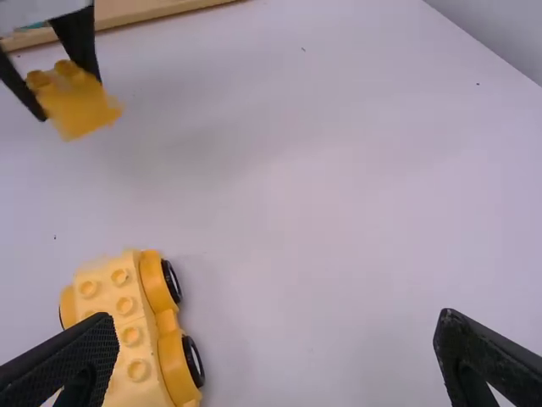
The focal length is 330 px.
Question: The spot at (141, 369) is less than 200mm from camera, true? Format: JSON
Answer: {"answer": true}

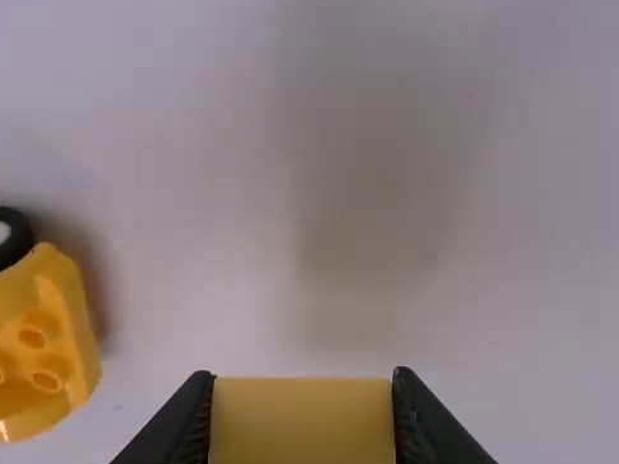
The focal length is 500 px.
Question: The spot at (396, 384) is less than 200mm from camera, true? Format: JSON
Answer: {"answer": true}

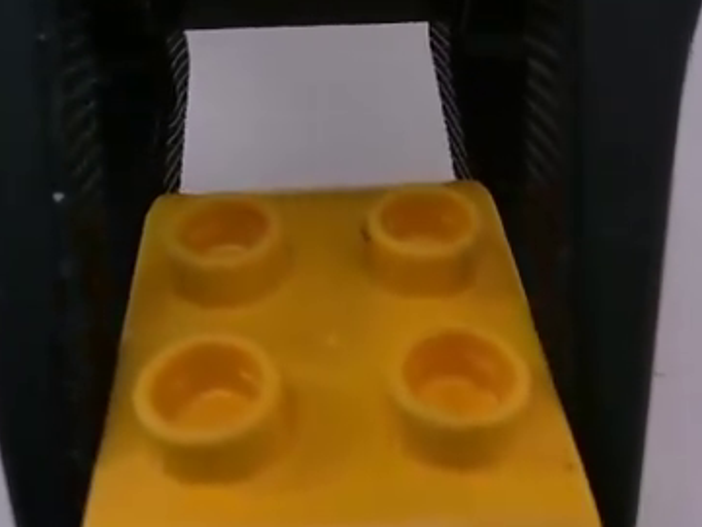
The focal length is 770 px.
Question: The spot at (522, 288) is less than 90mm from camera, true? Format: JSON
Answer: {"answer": true}

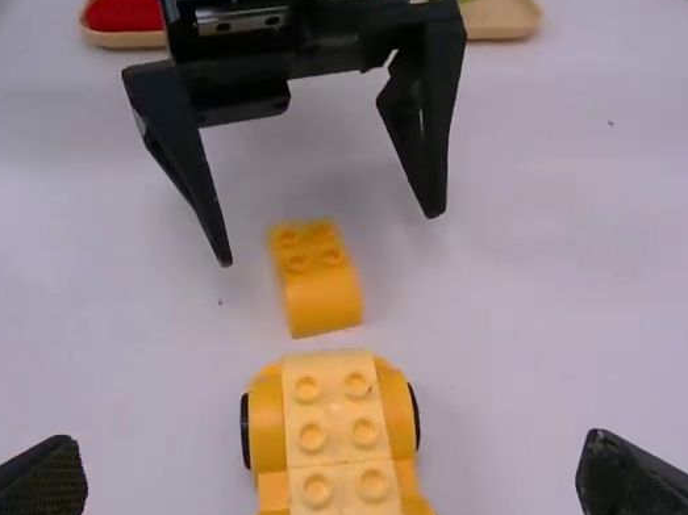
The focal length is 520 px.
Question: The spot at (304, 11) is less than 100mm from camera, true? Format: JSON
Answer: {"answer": false}

